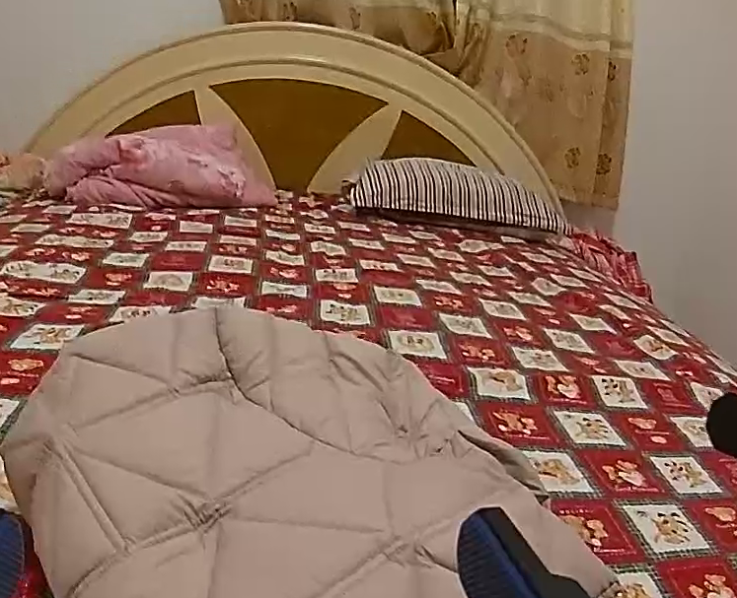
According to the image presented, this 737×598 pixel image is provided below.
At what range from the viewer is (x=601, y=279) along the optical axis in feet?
4.794

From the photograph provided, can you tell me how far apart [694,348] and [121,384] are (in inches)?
42.18

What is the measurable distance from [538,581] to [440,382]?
2.081 feet

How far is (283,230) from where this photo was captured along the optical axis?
4.537 ft

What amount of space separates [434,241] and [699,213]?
1.329 m

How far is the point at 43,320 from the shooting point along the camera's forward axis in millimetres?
714

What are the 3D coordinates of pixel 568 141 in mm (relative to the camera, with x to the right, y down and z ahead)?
(718, -549, 2007)

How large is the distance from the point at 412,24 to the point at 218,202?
3.093ft

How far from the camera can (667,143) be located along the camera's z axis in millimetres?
2052

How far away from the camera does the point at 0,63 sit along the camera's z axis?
5.681ft

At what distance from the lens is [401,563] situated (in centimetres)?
25.0

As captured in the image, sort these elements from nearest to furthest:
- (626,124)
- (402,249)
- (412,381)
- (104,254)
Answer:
(412,381) → (104,254) → (402,249) → (626,124)

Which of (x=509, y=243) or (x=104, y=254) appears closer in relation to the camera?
(x=104, y=254)

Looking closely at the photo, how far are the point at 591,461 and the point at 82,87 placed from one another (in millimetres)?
1919

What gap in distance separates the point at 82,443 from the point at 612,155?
6.899ft

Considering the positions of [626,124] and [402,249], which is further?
[626,124]

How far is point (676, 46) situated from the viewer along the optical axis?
1.937 metres

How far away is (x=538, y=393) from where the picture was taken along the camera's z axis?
728mm

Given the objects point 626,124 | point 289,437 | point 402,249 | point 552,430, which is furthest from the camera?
point 626,124

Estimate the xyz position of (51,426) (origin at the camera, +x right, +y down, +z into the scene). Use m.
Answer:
(-0.174, 0.070, 0.299)

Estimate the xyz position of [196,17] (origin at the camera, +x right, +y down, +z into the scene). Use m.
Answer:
(-0.522, -0.945, 1.798)

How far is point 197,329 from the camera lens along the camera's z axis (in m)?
0.375

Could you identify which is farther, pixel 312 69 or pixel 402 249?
pixel 312 69
